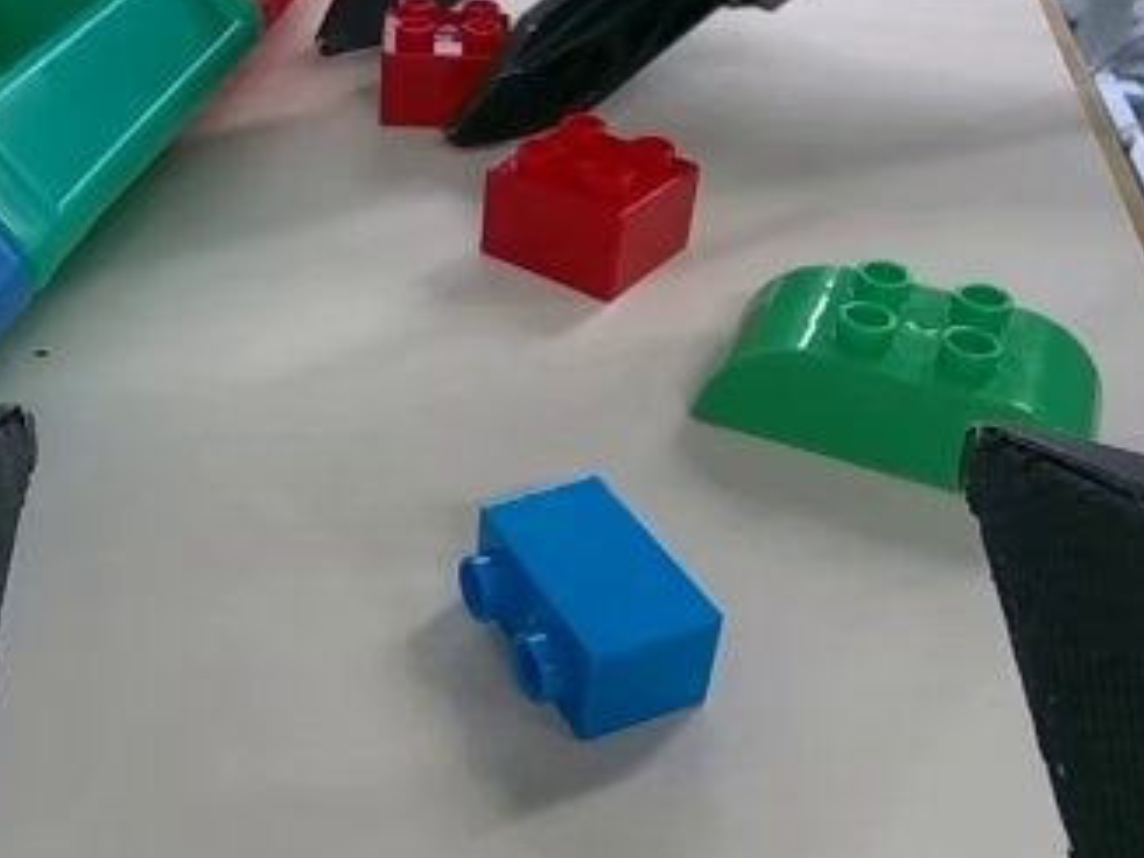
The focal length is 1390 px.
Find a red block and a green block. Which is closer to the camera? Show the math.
Red block: pixel (589, 211), depth ≈ 26.4 cm
Green block: pixel (869, 369), depth ≈ 21.9 cm
Compare the depths: 21.9 < 26.4
Closer: green block
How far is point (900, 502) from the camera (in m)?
0.219
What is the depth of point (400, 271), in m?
0.277
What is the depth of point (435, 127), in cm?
33.0
